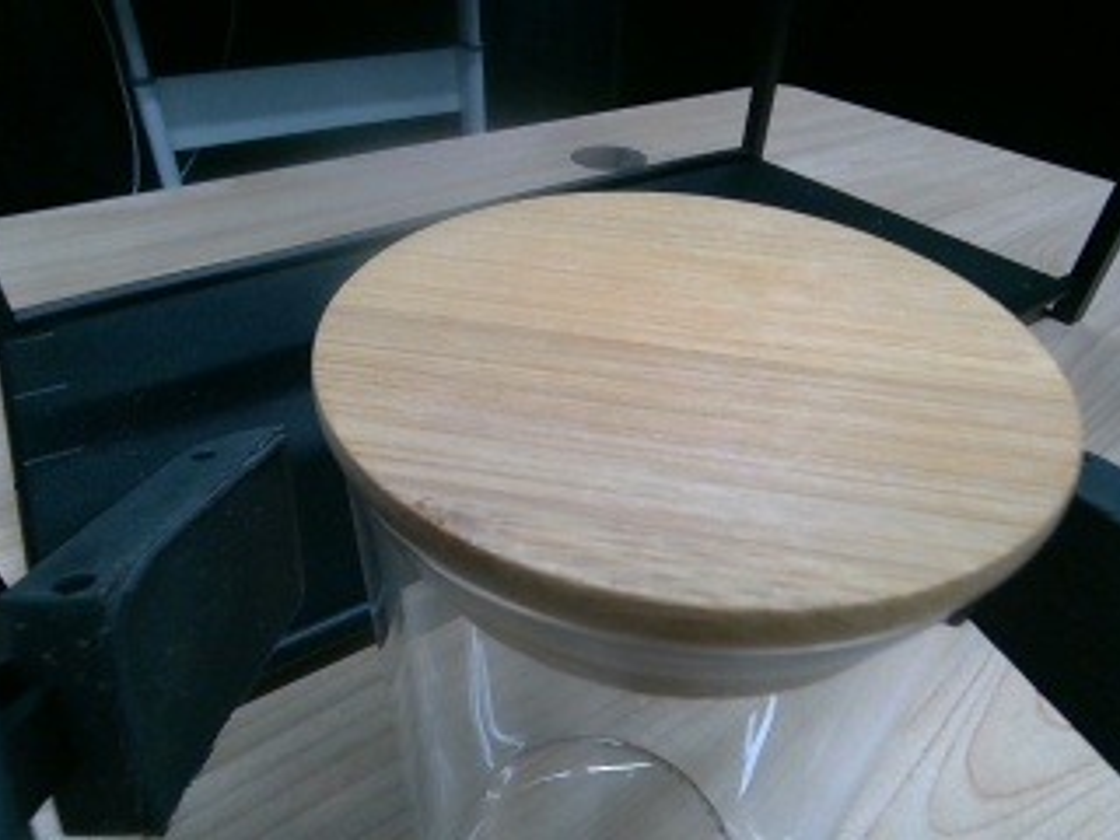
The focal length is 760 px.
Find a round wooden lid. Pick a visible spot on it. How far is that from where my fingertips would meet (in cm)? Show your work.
Where the fingertips would meet: pixel (610, 471), depth ~ 11.4 cm
Round wooden lid: pixel (691, 418), depth ~ 6.0 cm
Forward = object depth - fingertip depth = 6.0 - 11.4 = -5.4 cm
Right of the fingertips ~ 0.2 cm
Down from the fingertips ~ -0.8 cm
Straight-line distance = sqrt(forward**2 + right**2 + down**2) = sqrt((-5.4)**2 + 0.2**2 + (-0.8)**2) = 5.5 cm
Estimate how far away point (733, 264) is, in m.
0.08
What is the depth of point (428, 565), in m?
0.06
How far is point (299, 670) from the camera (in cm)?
18.5
